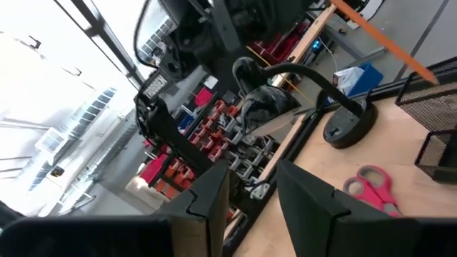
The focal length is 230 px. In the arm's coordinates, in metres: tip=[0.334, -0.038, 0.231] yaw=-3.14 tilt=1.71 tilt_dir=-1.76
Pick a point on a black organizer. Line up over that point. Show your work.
Black organizer: pixel (437, 157)
Where the gripper would land: below the image
Error right in the image ≈ 0.117 m
Error up in the image ≈ 0.179 m
Image right, in the arm's axes = (cos(yaw), sin(yaw)) = (cos(-3.14), sin(-3.14)) = (-1.000, -0.002)
Image up, in the arm's axes = (-sin(yaw), cos(yaw)) = (0.002, -1.000)
Move = error right * image right + error up * image up = 0.117 * (-1.000, -0.002) + 0.179 * (0.002, -1.000) = (-0.117, -0.179) m
New position = tip + move = (0.334, -0.038) + (-0.117, -0.179) = (0.217, -0.217) m
Length of the move = sqrt((-0.117)^2 + (-0.179)^2) = 0.214 m
Lined up to begin with (within 0.02 m)? 0.214 >= 0.02, so no
